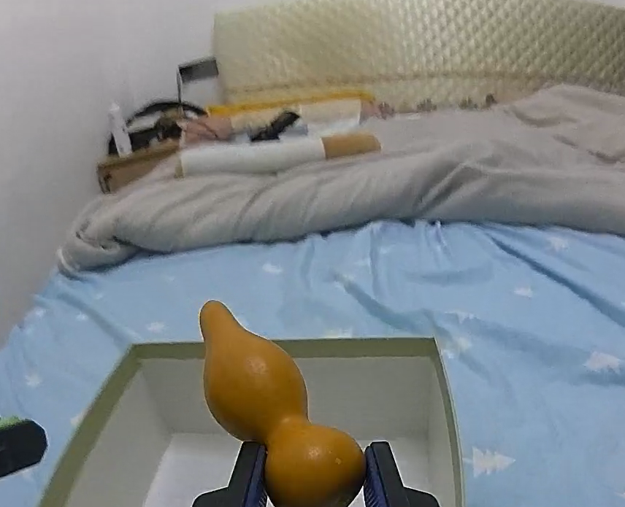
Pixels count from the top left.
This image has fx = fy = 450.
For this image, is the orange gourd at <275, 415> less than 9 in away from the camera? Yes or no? yes
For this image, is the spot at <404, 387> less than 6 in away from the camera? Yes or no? no
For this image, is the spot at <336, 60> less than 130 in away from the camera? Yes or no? yes
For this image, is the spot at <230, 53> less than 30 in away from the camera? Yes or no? no
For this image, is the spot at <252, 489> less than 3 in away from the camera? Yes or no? no
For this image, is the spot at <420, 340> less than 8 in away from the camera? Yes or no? no
